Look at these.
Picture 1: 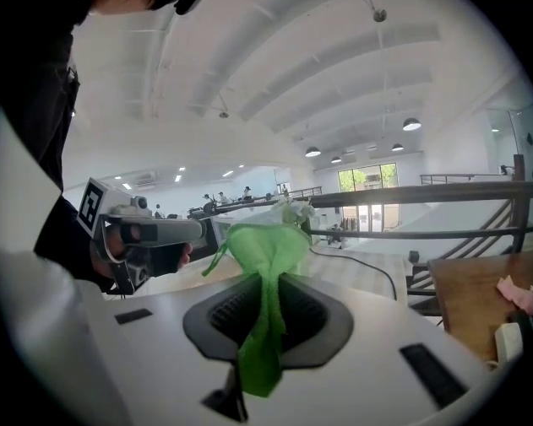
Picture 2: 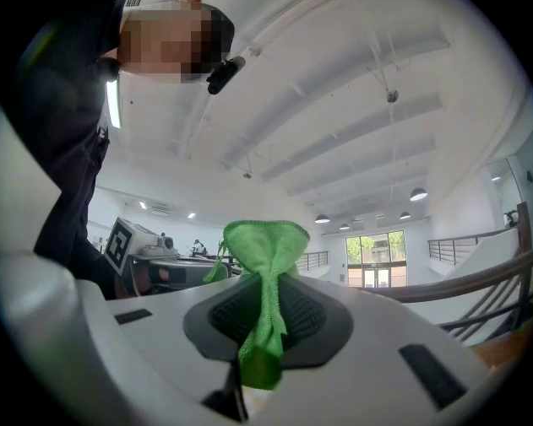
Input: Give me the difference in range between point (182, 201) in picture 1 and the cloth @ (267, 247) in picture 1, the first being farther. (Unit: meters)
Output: 3.69
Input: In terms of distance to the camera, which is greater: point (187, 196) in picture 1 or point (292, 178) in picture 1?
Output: point (292, 178) in picture 1
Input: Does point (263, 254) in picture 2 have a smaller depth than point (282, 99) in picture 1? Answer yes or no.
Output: Yes
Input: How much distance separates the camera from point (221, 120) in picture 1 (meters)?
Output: 2.91
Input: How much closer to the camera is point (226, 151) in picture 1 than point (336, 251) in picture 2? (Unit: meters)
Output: 2.58
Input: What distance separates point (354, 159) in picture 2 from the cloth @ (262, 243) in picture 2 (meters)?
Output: 4.11
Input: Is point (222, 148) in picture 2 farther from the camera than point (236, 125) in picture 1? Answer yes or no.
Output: No
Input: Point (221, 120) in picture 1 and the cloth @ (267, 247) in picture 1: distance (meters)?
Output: 3.96
